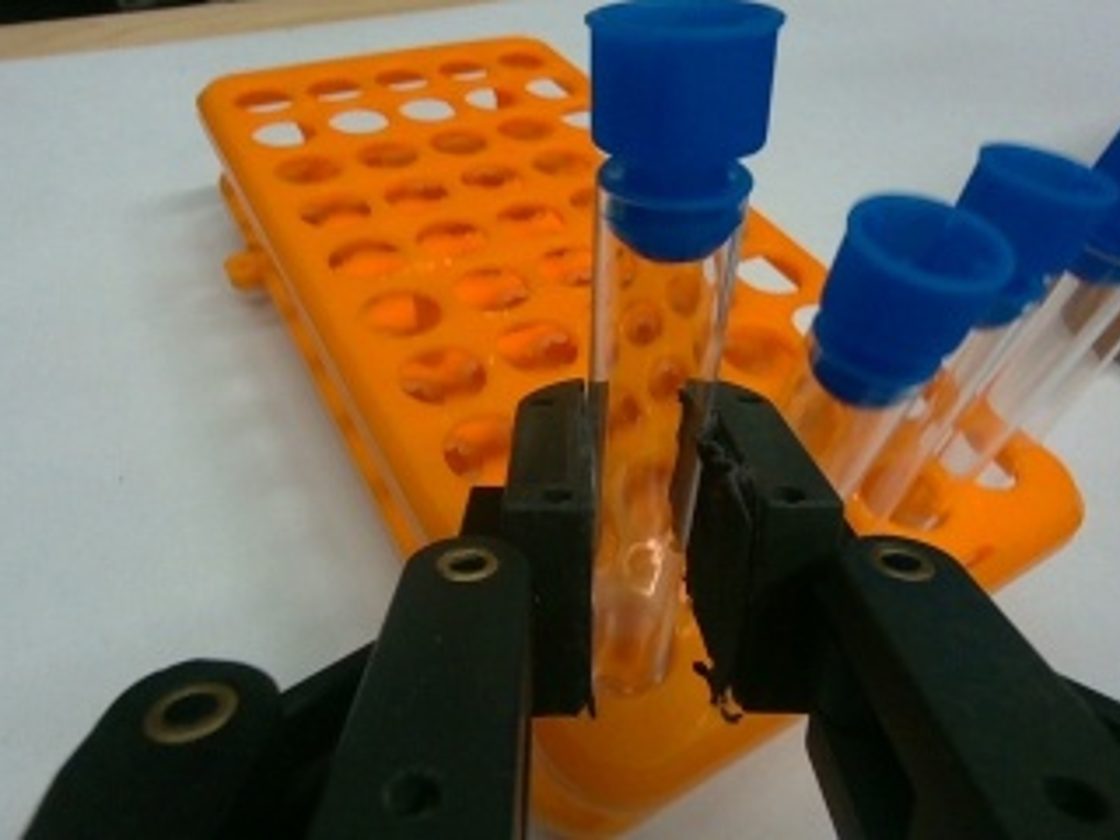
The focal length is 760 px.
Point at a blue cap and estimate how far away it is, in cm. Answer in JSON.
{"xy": [925, 260], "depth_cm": 7.6}
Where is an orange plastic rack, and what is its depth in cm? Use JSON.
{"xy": [411, 159], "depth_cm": 22.4}
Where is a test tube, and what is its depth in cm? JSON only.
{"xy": [1034, 190], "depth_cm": 8.6}
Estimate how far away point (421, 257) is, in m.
0.19
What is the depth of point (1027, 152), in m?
0.09
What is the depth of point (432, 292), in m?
0.18
